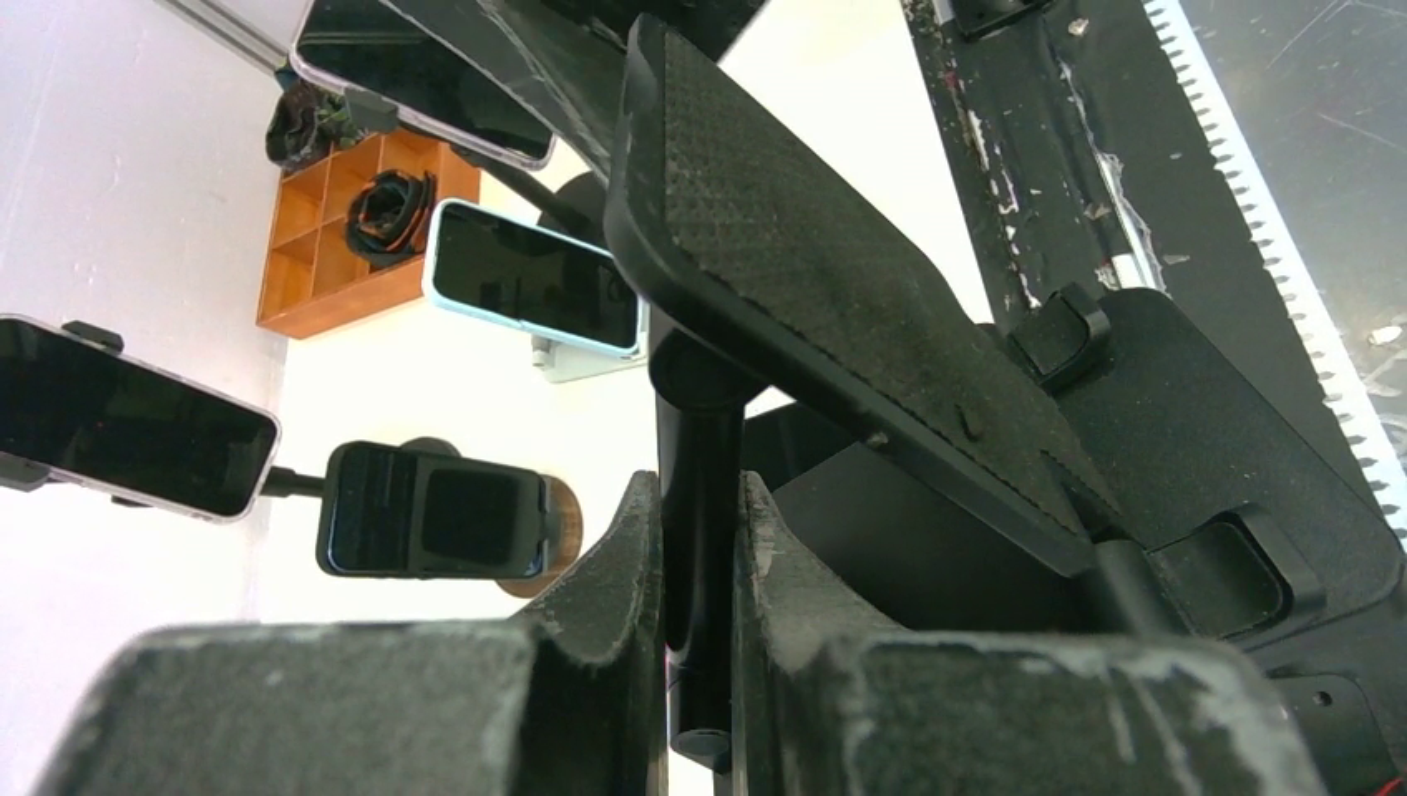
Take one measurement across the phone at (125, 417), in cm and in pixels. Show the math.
Real span ≈ 7.3 cm
Edge pixels: (97, 488), (146, 364)
Span in the image = √((146 - 97)² + (488 - 364)²) = 133 px
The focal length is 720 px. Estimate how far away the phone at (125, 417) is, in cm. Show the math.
Depth = focal length × real span / span in the image = 720 × 7.3 / 133 = 39.5 cm
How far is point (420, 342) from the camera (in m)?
0.67
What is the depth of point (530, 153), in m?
0.44
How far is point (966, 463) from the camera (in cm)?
9.9
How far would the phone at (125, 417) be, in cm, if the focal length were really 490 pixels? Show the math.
Depth = focal length × real span / span in the image = 490 × 7.3 / 133 = 26.9 cm
